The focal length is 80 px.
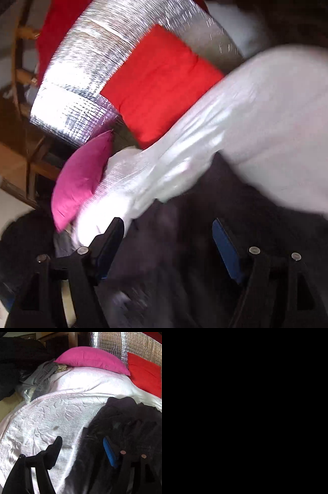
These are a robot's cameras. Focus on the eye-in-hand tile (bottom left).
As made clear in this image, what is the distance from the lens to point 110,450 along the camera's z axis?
0.252 feet

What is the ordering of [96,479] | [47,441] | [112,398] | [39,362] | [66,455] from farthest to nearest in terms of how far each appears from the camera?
[39,362] → [112,398] → [47,441] → [66,455] → [96,479]

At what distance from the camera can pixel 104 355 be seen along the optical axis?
11.39 inches

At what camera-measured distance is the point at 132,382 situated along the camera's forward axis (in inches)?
15.68

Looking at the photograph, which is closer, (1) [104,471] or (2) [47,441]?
(1) [104,471]

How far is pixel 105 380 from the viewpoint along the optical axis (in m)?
0.353

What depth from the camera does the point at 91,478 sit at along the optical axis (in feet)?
0.285

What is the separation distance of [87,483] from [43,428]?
0.668ft

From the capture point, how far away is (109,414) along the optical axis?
18.4 cm

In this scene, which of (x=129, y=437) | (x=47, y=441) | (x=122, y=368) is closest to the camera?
(x=129, y=437)

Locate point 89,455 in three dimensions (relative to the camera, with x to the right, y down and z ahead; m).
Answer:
(0.015, 0.073, 0.116)

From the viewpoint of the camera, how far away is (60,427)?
0.729ft

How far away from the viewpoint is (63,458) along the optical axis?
0.512ft

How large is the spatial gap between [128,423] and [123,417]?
2.3 centimetres

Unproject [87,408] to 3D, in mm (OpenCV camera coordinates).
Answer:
(22, -17, 278)

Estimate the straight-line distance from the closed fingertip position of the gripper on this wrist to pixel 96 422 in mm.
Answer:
60

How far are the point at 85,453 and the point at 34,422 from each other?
0.219 m

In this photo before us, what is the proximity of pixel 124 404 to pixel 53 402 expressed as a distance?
10.87 inches

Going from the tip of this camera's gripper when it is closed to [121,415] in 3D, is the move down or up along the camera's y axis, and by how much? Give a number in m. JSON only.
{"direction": "up", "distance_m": 0.037}

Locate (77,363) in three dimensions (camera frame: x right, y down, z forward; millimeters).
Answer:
(-22, -272, 354)

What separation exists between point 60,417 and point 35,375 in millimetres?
274

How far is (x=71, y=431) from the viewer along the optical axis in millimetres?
210

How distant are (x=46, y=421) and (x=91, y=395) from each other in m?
0.220

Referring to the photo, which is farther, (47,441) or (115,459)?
(47,441)

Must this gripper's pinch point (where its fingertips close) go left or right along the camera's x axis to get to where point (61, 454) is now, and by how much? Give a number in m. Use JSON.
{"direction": "left", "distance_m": 0.051}

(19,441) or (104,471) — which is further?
(19,441)

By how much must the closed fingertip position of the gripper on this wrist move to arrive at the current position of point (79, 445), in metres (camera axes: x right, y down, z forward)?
(-0.007, 0.036, 0.048)
